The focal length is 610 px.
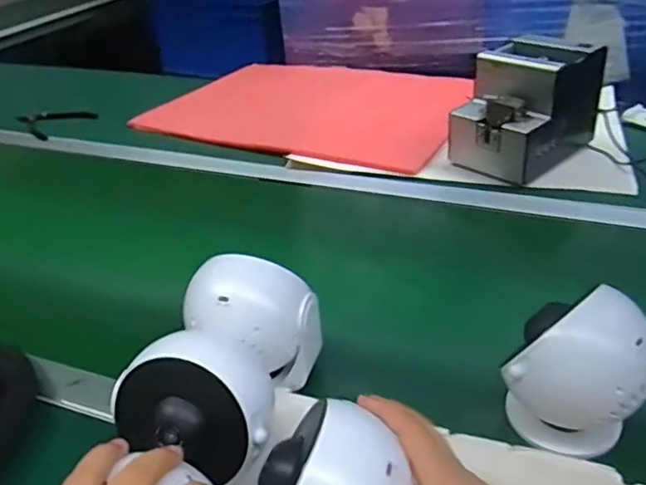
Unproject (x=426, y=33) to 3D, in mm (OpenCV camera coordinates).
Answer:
(196, -396, 1166)

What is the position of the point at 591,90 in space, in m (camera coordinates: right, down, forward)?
(0.372, -0.211, 0.852)

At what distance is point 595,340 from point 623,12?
83.1cm

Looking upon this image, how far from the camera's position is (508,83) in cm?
83.0

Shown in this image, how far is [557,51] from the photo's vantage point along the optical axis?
823mm

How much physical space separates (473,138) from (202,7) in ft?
5.746

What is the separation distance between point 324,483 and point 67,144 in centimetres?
89.6

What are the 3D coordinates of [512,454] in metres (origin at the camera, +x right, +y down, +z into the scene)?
(0.141, 0.158, 0.458)

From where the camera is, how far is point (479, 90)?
85.6cm

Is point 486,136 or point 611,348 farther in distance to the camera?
point 486,136

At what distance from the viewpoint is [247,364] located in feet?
1.407

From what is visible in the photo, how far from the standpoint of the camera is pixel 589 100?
86.2 centimetres

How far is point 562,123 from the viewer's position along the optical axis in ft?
2.658

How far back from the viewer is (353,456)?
33.6cm

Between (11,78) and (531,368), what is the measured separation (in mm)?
1336

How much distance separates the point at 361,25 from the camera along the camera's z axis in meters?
1.197

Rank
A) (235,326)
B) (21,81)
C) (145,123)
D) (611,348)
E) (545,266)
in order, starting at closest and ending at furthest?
(611,348) → (235,326) → (545,266) → (145,123) → (21,81)

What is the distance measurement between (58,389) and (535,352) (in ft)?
1.328

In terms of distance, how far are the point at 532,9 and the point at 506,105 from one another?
38.8cm

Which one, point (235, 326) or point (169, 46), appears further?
point (169, 46)

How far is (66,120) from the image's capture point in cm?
115.1

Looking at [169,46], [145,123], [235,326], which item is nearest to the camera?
[235,326]
